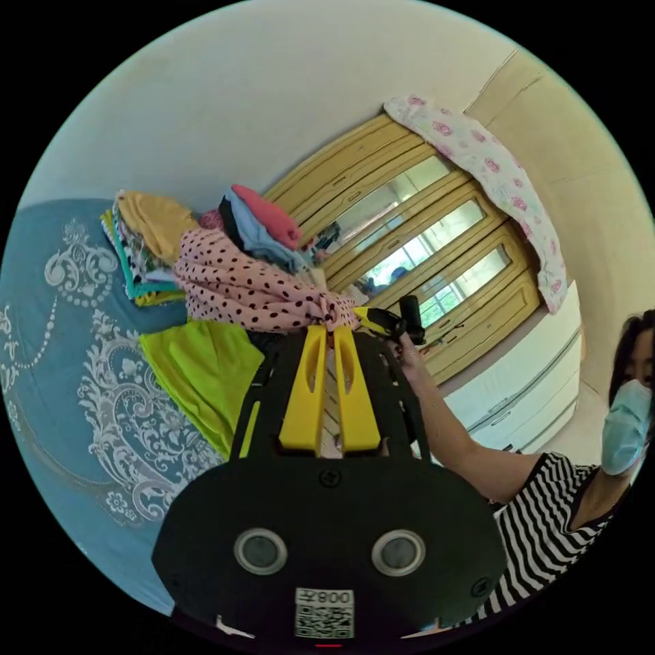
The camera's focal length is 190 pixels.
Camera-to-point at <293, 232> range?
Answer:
77.8 centimeters
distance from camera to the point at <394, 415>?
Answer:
6.9 centimeters
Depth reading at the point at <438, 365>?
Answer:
125.5 centimeters
